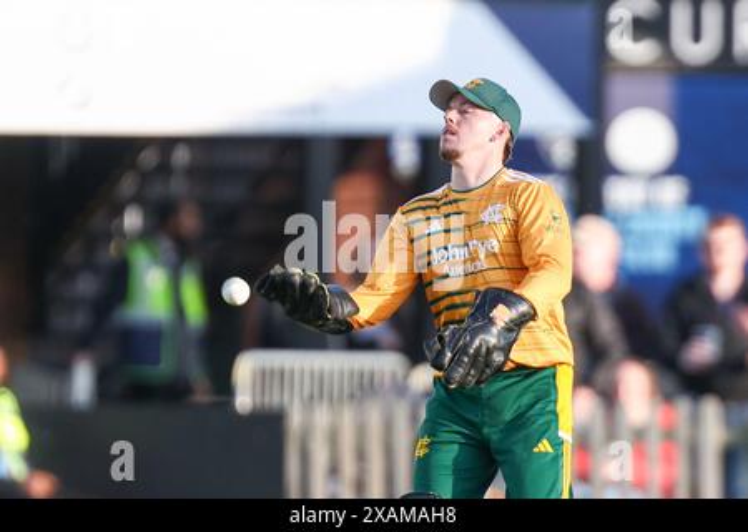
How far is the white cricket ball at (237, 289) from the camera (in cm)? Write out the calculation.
Opposite edges: (220, 291), (250, 291)
Actual size ≈ 10.8 cm
Size in pixels = 250 − 220 = 30 px
Focal length ≈ 2330 px
Distance from the camera = focal length × actual size / size in pixels = 2330 × 10.8 / 30 = 838.8 cm
